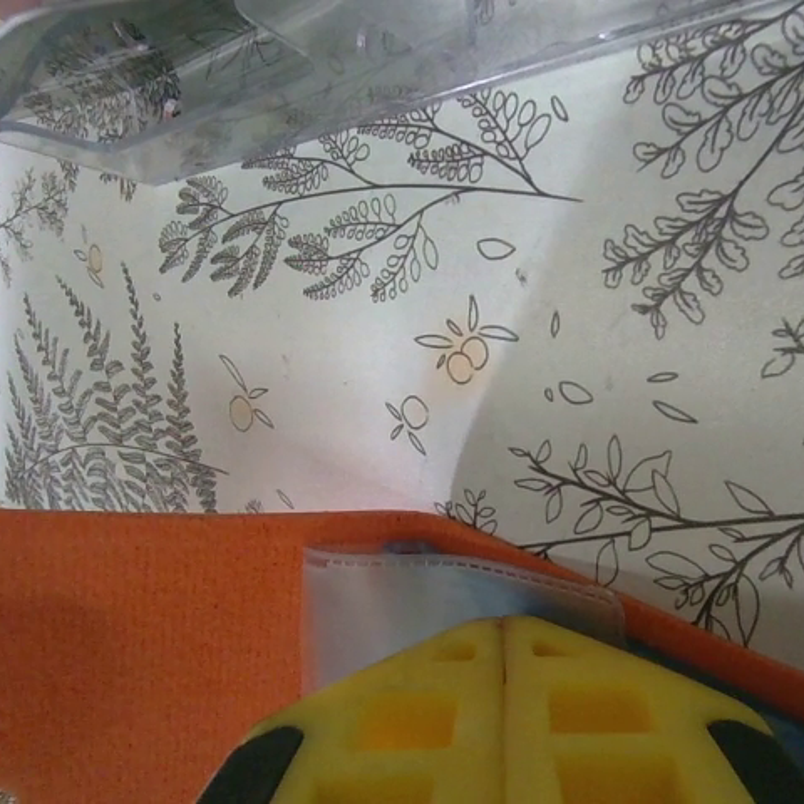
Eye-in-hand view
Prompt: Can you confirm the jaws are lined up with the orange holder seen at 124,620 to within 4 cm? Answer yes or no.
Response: no

